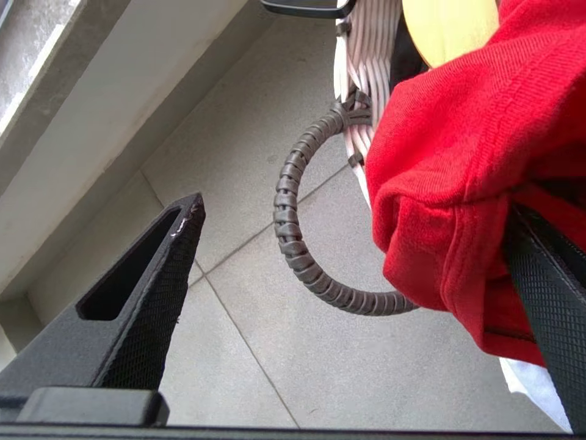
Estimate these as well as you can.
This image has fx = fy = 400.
Prompt: In terms of depth, which comes first from the camera: the surface at (362, 74) or the surface at (129, 208)?
Response: the surface at (362, 74)

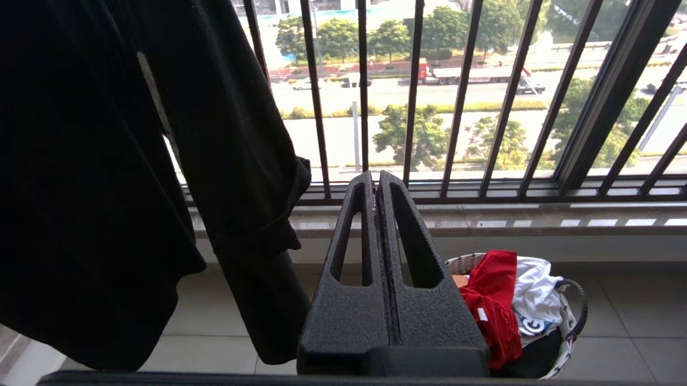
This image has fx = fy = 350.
Prompt: In terms of depth, which comes first from the camera: the surface at (468, 186) or the surface at (332, 54)?
Response: the surface at (332, 54)

